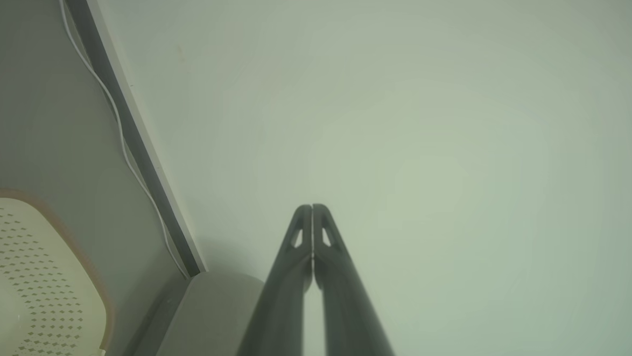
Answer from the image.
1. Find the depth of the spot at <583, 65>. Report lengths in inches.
Somewhere near 22.4 inches.
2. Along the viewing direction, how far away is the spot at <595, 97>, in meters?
Roughly 0.600 meters.
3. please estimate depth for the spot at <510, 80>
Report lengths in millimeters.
It's roughly 593 millimeters from the lens.
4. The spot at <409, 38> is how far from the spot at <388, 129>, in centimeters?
The distance is about 20.0 centimeters.
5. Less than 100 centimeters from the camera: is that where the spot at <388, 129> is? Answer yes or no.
Yes.
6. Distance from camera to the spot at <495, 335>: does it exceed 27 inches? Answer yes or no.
Yes.
